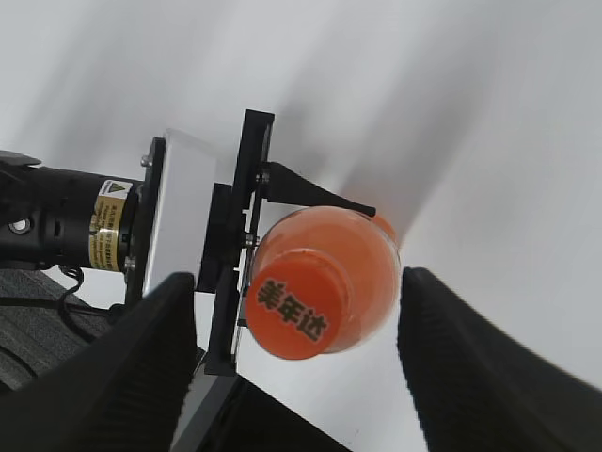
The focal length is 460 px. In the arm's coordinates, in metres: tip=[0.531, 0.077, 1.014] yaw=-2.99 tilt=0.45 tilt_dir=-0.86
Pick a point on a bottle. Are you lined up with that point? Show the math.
Bottle: at (326, 268)
Going straight down, the gripper lands at: (305, 297)
Gap right in the picture ≈ 0.005 m
Gap up in the picture ≈ 0.007 m
Picture right, in the arm's axes = (cos(yaw), sin(yaw)) = (cos(-2.99), sin(-2.99)) = (-0.989, -0.151)
Picture up, in the arm's axes = (-sin(yaw), cos(yaw)) = (0.151, -0.989)
Move = gap right · picture right + gap up · picture up = 0.005 · (-0.989, -0.151) + 0.007 · (0.151, -0.989) = (-0.004, -0.008) m
New position = tip + move = (0.531, 0.077) + (-0.004, -0.008) = (0.527, 0.069) m
Length of the move = √((-0.004)² + (-0.008)²) = 0.009 m
Lined up (within 0.02 m)? 0.009 < 0.02, so yes
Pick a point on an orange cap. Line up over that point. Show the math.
Orange cap: at (295, 308)
Going straight down, the gripper lands at: (305, 297)
Gap right in the picture ≈ -0.003 m
Gap up in the picture ≈ -0.003 m
Picture right, in the arm's axes = (cos(yaw), sin(yaw)) = (cos(-2.99), sin(-2.99)) = (-0.989, -0.151)
Picture up, in the arm's axes = (-sin(yaw), cos(yaw)) = (0.151, -0.989)
Move = gap right · picture right + gap up · picture up = -0.003 · (-0.989, -0.151) + (-0.003) · (0.151, -0.989) = (0.003, 0.003) m
New position = tip + move = (0.531, 0.077) + (0.003, 0.003) = (0.534, 0.080) m
Length of the move = √(0.003² + 0.003²) = 0.004 m
Lined up already (within 0.02 m)? 0.004 < 0.02, so yes
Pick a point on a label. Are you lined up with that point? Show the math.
Label: at (105, 221)
Going straight down, the gripper lands at: (305, 297)
Gap right in the picture ≈ -0.133 m
Gap up in the picture ≈ 0.012 m
Picture right, in the arm's axes = (cos(yaw), sin(yaw)) = (cos(-2.99), sin(-2.99)) = (-0.989, -0.151)
Picture up, in the arm's axes = (-sin(yaw), cos(yaw)) = (0.151, -0.989)
Move = gap right · picture right + gap up · picture up = -0.133 · (-0.989, -0.151) + 0.012 · (0.151, -0.989) = (0.133, 0.008) m
New position = tip + move = (0.531, 0.077) + (0.133, 0.008) = (0.664, 0.085) m
Length of the move = √(0.133² + 0.008²) = 0.133 m
Lined up (within 0.02 m)? 0.133 ≥ 0.02, so no
